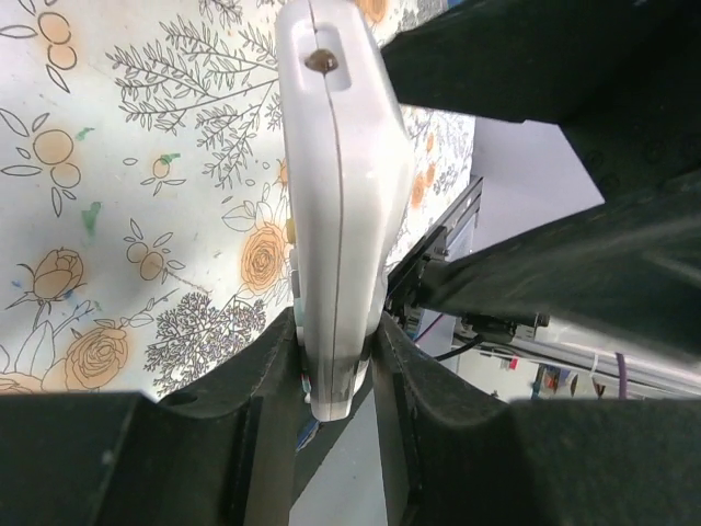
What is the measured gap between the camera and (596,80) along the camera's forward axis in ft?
0.416

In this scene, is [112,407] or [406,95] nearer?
[112,407]

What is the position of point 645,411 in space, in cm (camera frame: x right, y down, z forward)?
(2.4, 1.1, 3.3)

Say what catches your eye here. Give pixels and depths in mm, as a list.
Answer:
- flowered table [110, 164]: 159 mm
- remote control [340, 197]: 56 mm

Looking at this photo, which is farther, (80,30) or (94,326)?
(94,326)

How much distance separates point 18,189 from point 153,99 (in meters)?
0.061

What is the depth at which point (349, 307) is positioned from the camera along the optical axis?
8.0 cm

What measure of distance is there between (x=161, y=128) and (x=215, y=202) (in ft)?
0.147

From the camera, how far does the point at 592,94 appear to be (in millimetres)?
132

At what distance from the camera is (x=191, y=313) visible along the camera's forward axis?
8.33 inches

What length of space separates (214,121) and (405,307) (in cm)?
32.5

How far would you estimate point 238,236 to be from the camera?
230mm

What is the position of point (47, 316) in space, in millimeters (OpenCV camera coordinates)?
(-104, 17, 151)

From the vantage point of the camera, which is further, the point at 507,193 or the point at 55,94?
the point at 507,193

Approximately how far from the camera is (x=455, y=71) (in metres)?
0.111

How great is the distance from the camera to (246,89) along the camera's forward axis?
0.697 feet

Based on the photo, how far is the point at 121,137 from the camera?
0.527ft

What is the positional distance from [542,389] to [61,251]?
356.3cm
